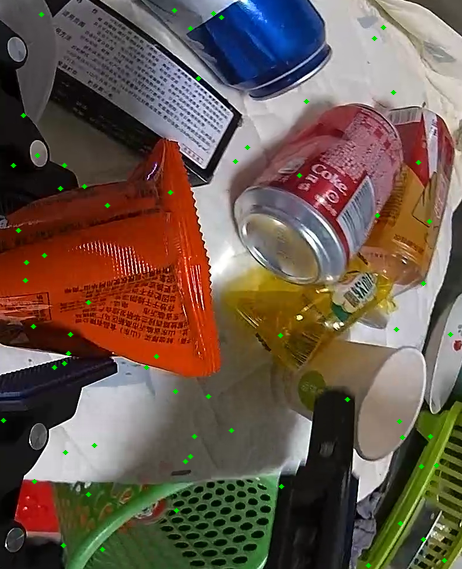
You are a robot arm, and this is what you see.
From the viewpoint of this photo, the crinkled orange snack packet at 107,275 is 3.1 in away.
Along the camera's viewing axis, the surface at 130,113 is 5.2 in out.
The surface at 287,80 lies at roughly 5.8 in from the camera.
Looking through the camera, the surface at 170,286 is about 3.3 in away.
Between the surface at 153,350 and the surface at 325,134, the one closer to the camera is the surface at 153,350.
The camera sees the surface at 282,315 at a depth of 7.6 in.
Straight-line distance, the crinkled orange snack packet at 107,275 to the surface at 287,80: 5.1 in.
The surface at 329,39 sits 9.2 in from the camera.
